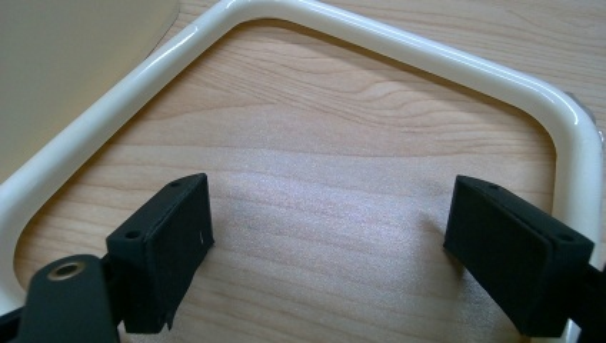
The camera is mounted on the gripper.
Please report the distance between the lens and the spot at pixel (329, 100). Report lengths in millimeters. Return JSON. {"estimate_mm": 131}
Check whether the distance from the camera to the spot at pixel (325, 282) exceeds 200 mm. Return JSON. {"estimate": false}
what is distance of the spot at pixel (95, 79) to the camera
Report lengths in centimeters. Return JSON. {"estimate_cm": 12.0}
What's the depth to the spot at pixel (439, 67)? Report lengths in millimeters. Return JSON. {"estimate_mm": 134}
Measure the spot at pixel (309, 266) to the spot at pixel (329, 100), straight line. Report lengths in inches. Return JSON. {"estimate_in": 2.7}
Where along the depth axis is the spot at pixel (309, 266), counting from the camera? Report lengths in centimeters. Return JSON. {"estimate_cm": 9.8}
